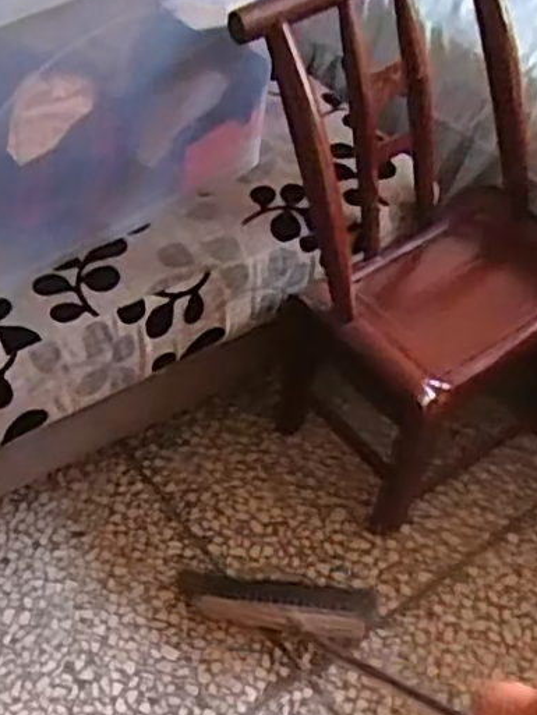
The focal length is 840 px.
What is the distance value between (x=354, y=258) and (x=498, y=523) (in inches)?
19.38

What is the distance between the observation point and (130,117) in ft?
3.68

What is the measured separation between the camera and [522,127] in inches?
49.58

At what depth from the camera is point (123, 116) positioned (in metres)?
1.11

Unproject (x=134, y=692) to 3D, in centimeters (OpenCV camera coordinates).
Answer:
(-19.4, 48.9, 117.8)

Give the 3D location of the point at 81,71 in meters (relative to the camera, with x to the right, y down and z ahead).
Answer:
(-0.226, -0.340, 1.030)

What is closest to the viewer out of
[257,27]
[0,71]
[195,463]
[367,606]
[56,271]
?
[0,71]

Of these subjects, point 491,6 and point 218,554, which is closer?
point 491,6

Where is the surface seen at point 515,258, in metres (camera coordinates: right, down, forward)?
(0.362, -0.142, 1.329)

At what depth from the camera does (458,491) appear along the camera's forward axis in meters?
1.43

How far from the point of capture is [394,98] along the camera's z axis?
122.2cm

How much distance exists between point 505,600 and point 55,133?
0.93 m

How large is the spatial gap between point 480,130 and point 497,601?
2.301 feet

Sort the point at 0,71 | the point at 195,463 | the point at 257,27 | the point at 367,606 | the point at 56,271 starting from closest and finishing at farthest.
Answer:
the point at 0,71
the point at 257,27
the point at 56,271
the point at 367,606
the point at 195,463

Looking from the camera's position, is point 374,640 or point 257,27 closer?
point 257,27

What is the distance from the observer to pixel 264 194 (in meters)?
1.28

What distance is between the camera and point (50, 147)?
105.7 cm

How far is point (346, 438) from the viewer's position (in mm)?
1394

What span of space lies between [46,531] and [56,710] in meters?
0.30

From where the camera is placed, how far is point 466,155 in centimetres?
135.9

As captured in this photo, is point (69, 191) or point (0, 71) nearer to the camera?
point (0, 71)

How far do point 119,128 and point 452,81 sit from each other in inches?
18.54

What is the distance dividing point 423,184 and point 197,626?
0.78 metres
